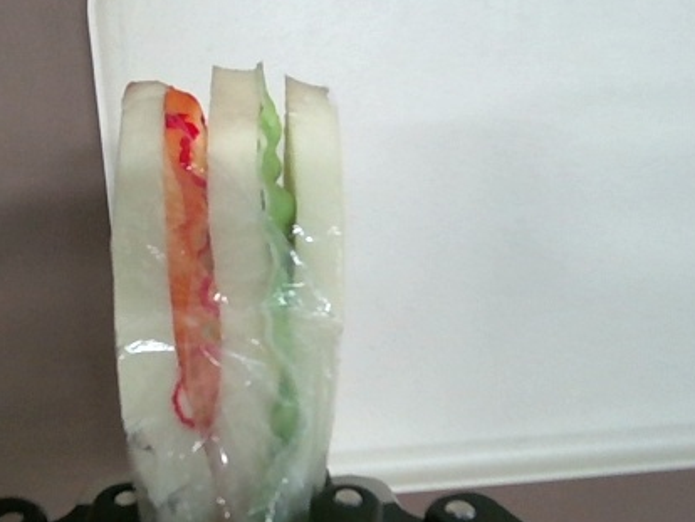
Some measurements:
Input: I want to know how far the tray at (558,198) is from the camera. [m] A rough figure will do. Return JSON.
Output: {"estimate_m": 0.32}
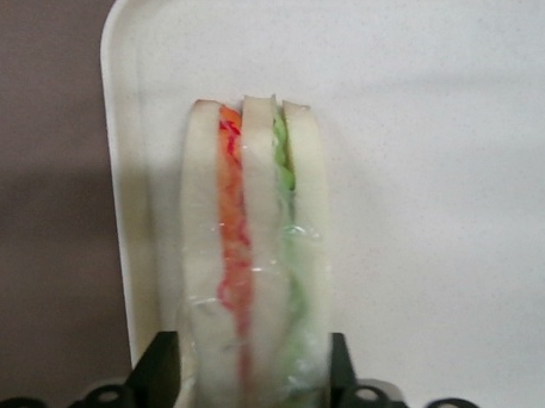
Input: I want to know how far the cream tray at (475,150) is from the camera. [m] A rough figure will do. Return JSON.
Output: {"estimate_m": 0.19}
